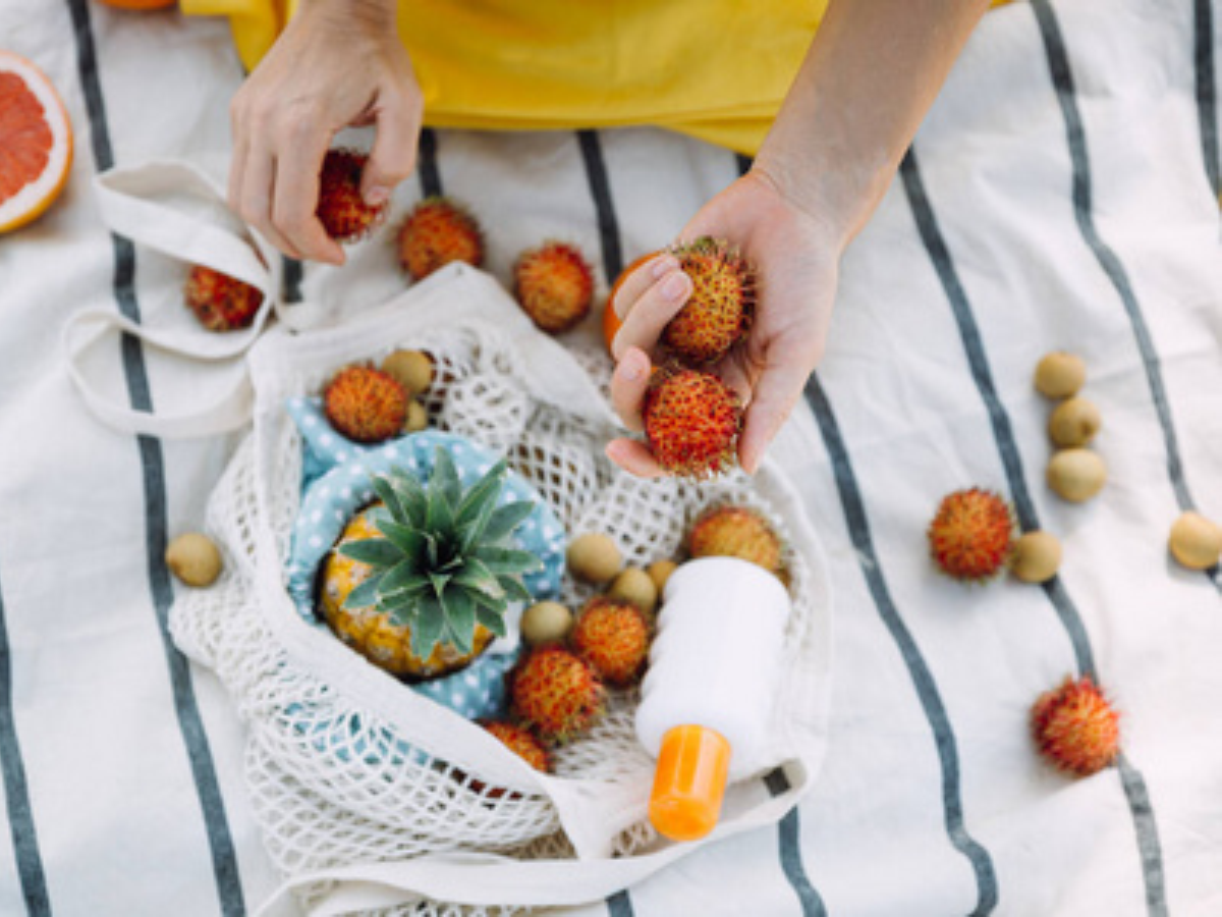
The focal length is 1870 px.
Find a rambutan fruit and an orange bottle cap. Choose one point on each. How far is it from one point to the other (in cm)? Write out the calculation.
Rambutan fruit: pixel (710, 301), depth ≈ 87.8 cm
Orange bottle cap: pixel (688, 784), depth ≈ 90.1 cm
Difference in the image plane ≈ 23.0 cm
Depth difference = 90.1 - 87.8 = 2.3 cm
Total distance = √(difference in the image plane² + depth difference²) = √(23.0² + 2.3²) = 23.1 cm
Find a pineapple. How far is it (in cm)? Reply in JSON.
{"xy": [426, 573], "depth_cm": 88.4}
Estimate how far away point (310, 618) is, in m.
0.958
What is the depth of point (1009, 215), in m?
1.130
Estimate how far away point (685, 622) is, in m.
0.961
